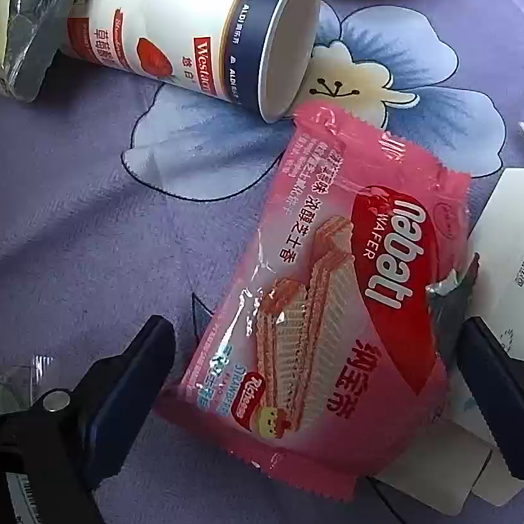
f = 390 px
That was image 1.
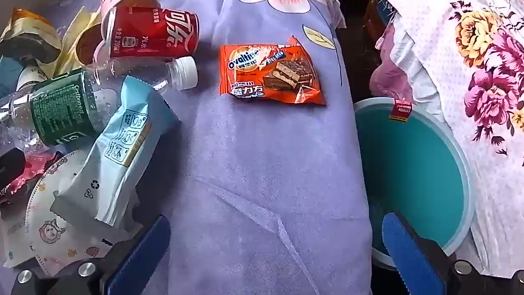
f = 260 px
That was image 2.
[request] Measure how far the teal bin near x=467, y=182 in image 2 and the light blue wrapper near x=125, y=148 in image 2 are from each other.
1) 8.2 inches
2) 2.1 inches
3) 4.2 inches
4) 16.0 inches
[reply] 4)
